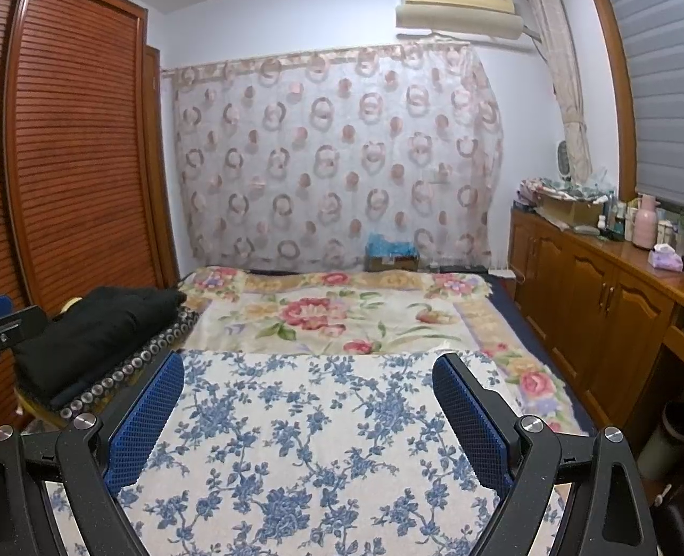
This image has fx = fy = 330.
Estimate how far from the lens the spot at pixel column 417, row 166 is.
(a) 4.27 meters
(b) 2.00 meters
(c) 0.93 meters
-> b
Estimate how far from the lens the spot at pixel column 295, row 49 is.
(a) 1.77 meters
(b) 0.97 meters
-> a
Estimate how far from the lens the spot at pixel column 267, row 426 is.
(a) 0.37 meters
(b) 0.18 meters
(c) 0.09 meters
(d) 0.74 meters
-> a
